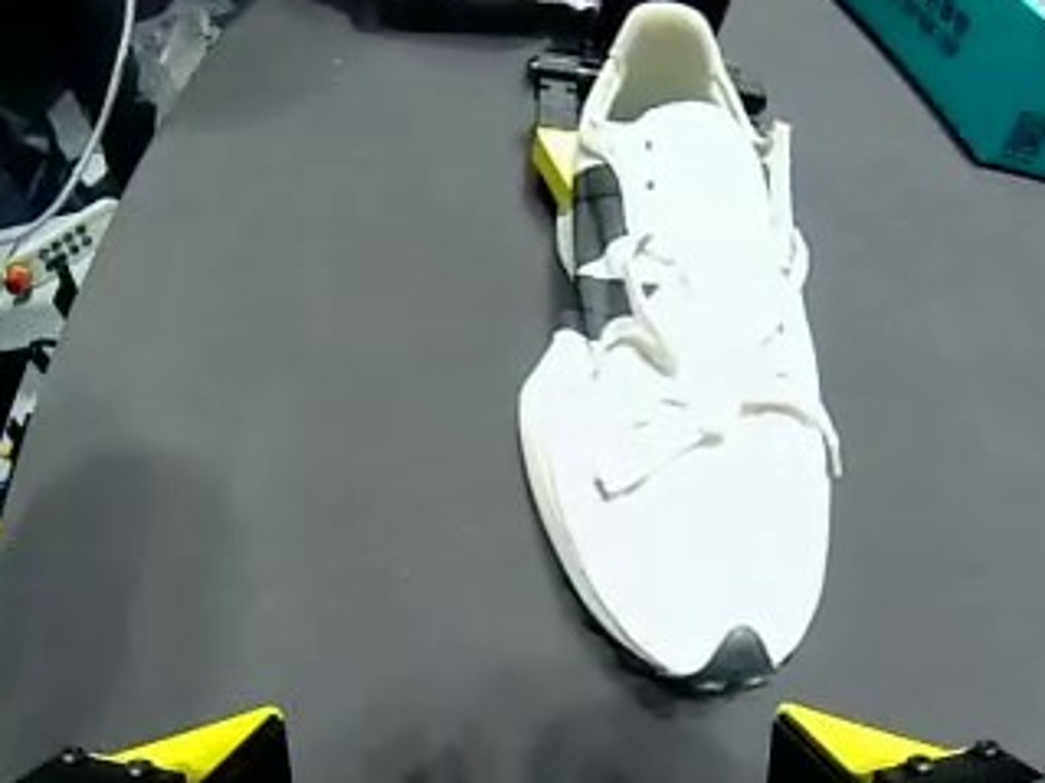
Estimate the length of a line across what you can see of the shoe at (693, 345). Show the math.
Actual size ~ 10.1 cm
Endpoints: (536, 371), (808, 327)
Size in pixels = sqrt((808 - 536)**2 + (371 - 327)**2) = 276 px
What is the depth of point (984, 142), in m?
0.407
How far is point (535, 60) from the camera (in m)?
0.337
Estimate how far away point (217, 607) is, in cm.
24.5
